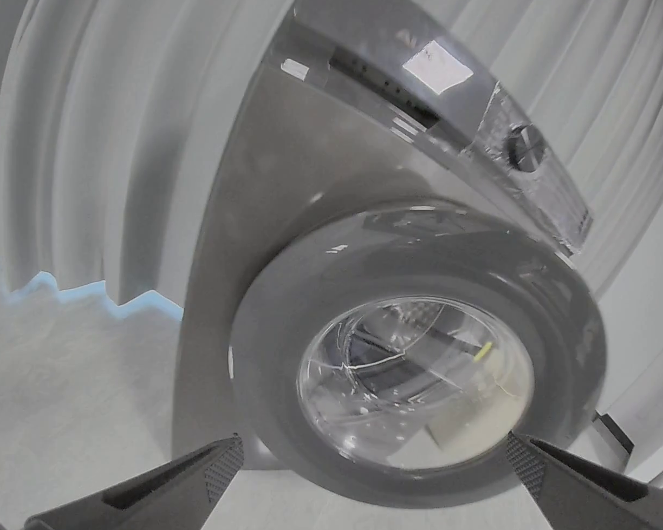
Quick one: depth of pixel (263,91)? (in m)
Roughly 0.221 metres.

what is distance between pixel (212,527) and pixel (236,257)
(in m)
0.552 metres

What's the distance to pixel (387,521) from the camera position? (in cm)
It's 52.6 centimetres away.

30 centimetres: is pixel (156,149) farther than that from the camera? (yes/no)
Yes

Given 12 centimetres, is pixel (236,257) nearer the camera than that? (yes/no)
No

